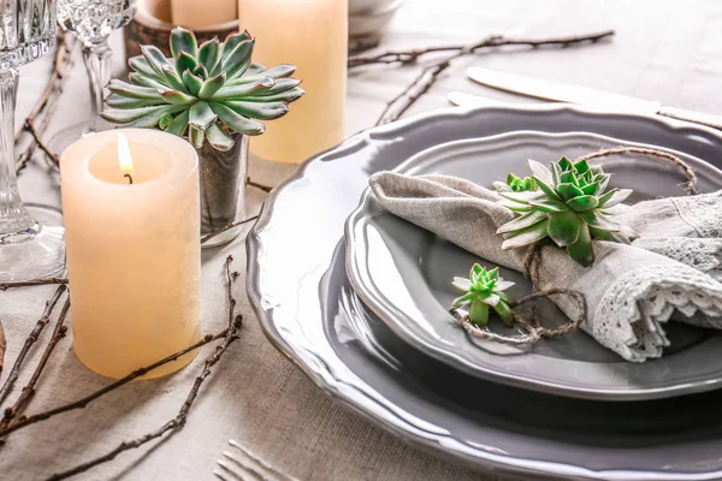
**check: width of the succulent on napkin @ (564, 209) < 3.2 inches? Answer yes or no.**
Yes

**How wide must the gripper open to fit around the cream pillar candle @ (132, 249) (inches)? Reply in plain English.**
A grasp on the cream pillar candle @ (132, 249) requires a jaw opening of about 2.5 inches.

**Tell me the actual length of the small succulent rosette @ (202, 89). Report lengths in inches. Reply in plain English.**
The maximum extent of the small succulent rosette @ (202, 89) is roughly 3.9 inches.

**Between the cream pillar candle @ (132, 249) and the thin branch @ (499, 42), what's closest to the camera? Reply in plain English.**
Between the cream pillar candle @ (132, 249) and the thin branch @ (499, 42), the lens is nearest to the cream pillar candle.

